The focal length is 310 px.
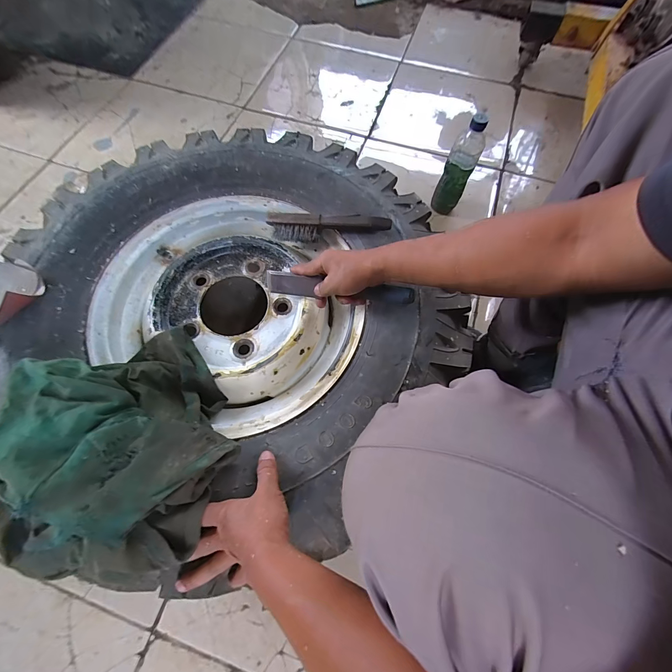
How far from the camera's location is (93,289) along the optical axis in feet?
1.663

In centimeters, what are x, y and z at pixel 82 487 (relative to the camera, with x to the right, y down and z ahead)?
(-25.6, 15.3, 31.3)

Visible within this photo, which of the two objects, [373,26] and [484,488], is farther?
[373,26]

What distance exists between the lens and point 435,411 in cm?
15.3

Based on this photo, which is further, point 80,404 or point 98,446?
point 80,404

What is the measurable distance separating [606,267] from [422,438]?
245 mm

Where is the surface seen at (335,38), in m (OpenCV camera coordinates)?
(-0.001, -1.050, 1.092)

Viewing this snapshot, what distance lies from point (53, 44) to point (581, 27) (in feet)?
5.498

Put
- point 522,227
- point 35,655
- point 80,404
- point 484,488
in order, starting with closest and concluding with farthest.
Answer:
point 484,488 < point 522,227 < point 80,404 < point 35,655

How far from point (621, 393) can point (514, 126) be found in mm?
1000

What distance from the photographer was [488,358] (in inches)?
21.38

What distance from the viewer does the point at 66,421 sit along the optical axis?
347 millimetres

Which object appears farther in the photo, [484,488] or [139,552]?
[139,552]

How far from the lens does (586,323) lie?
0.331m

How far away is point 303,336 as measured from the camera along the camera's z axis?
0.496m

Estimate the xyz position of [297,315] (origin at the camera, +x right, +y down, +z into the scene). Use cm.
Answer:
(-6.5, -3.5, 52.4)

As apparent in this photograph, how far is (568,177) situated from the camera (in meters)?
0.328

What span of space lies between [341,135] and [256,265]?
0.618 metres

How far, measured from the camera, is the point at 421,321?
1.514 ft

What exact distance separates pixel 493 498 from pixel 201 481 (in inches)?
13.28

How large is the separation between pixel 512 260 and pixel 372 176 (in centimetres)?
37.4

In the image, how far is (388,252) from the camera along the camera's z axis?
0.381m

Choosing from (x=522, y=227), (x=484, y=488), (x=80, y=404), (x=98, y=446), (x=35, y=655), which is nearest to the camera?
(x=484, y=488)
